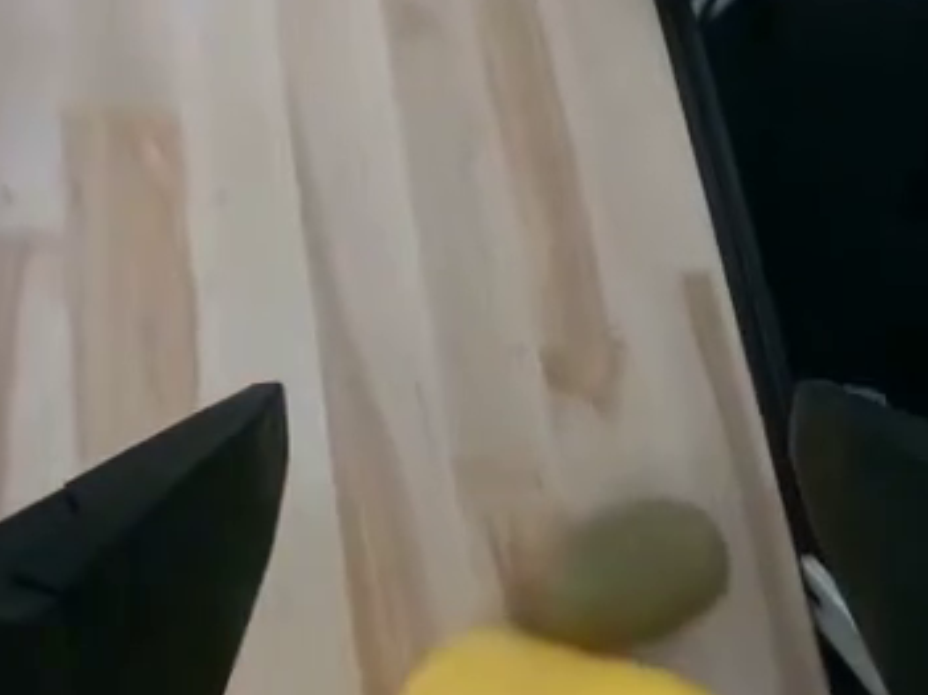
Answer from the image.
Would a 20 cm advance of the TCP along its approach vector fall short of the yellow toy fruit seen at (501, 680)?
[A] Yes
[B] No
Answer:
[B]
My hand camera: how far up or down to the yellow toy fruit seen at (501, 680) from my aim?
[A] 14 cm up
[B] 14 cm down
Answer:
[B]
